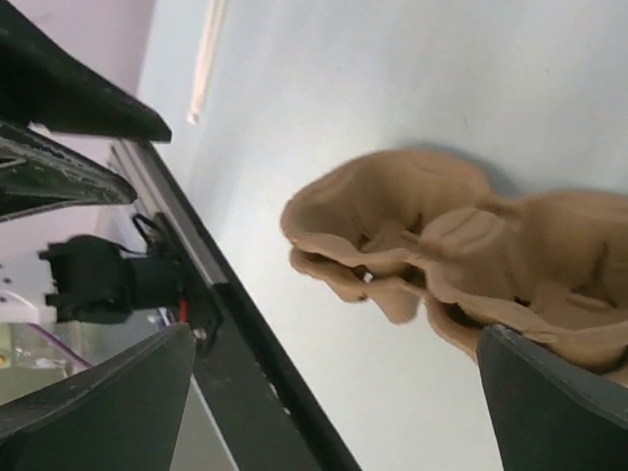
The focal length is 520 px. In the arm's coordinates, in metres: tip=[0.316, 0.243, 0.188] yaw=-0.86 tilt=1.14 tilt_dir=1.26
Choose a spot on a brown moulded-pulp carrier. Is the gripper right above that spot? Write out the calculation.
Brown moulded-pulp carrier: at (595, 274)
Where the gripper would land: (566, 308)
Error right in the picture ≈ 0.007 m
Error up in the picture ≈ 0.016 m
Picture right, in the arm's axes = (cos(yaw), sin(yaw)) = (cos(-0.86), sin(-0.86)) = (0.652, -0.758)
Picture up, in the arm's axes = (-sin(yaw), cos(yaw)) = (0.758, 0.652)
Move = error right × picture right + error up × picture up = 0.007 × (0.652, -0.758) + 0.016 × (0.758, 0.652) = (0.017, 0.005) m
Target = tip + move = (0.316, 0.243) + (0.017, 0.005) = (0.333, 0.248) m
Distance to move = √(0.017² + 0.005²) = 0.018 m
Lined up (within 0.02 m)? 0.018 < 0.02, so yes
